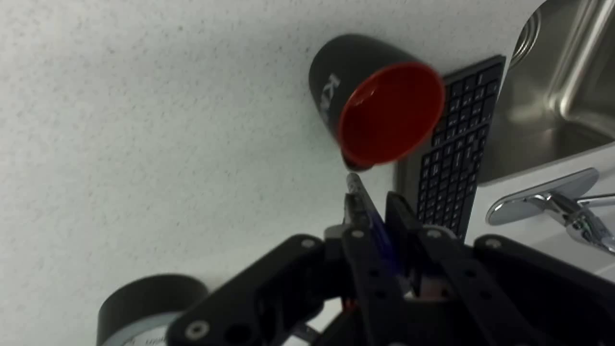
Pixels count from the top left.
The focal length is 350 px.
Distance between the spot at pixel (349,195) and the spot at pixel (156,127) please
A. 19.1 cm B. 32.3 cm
A
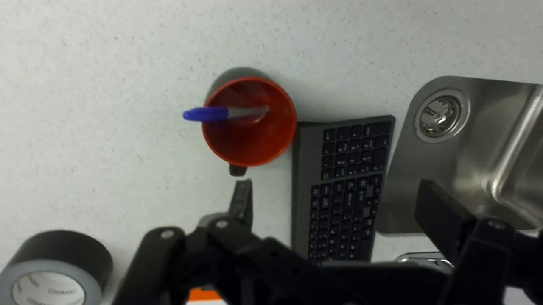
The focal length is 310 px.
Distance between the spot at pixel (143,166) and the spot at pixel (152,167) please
1.0 cm
